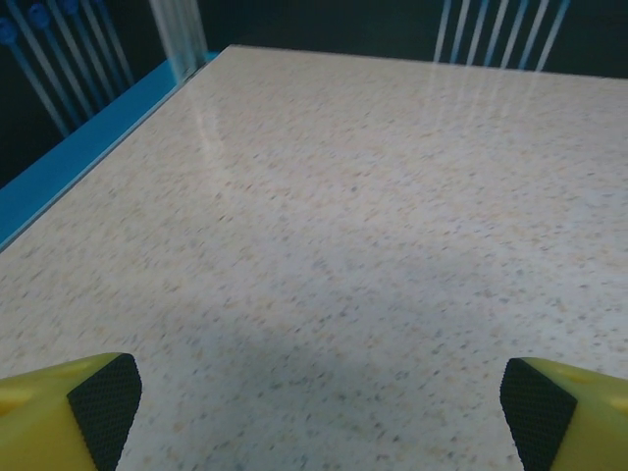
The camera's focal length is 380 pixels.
Along the camera's viewing axis, the spot at pixel (274, 411) is 184 mm out.
Of the spot at pixel (11, 352) and the spot at pixel (121, 411), the shallower in depth is the spot at pixel (121, 411).
A straight line from the spot at pixel (172, 448) to the spot at pixel (121, 411) would be 108 mm long.
The spot at pixel (262, 292) appears at a camera distance of 232 mm.
The spot at pixel (262, 292) lies at a distance from the spot at pixel (11, 352) of about 142 mm.
The spot at pixel (183, 454) has a depth from the camera of 172 mm.
